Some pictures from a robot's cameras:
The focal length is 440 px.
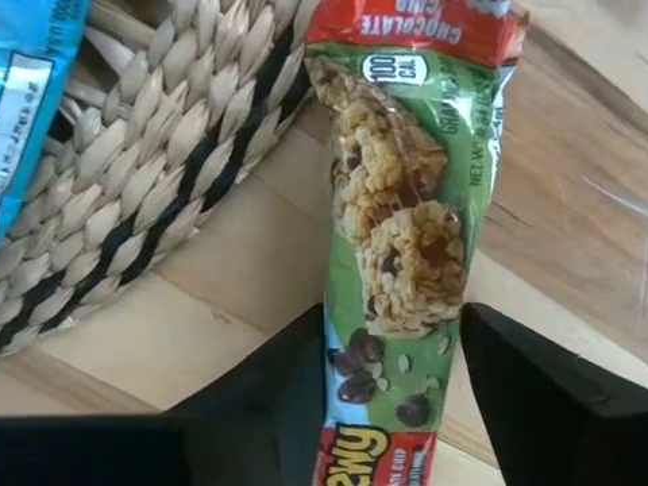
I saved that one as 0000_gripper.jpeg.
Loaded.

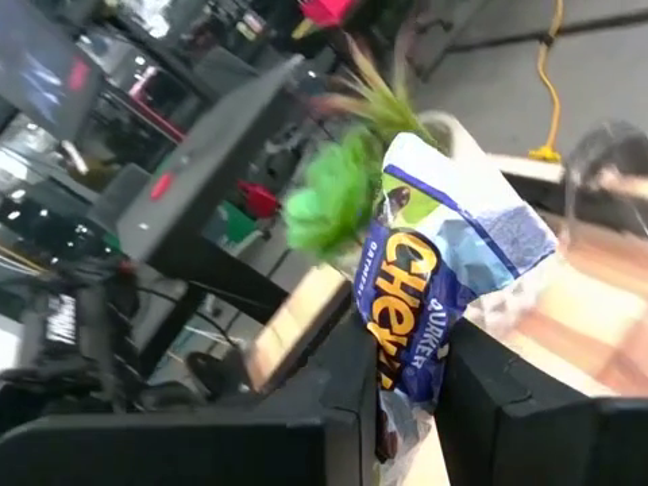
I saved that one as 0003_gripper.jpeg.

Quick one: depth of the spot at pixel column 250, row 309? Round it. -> About 0.85 m
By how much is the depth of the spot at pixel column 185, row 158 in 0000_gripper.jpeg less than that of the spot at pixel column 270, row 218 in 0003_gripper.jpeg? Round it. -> 2.82 m
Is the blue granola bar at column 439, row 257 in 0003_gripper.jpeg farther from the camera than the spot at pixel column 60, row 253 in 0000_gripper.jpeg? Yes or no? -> No
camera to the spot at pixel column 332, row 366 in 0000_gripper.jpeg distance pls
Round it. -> About 0.09 m
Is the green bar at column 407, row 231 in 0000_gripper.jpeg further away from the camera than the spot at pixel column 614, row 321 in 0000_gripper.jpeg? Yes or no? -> No
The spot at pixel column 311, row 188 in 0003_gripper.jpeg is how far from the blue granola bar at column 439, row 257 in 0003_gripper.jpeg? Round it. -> About 0.23 m
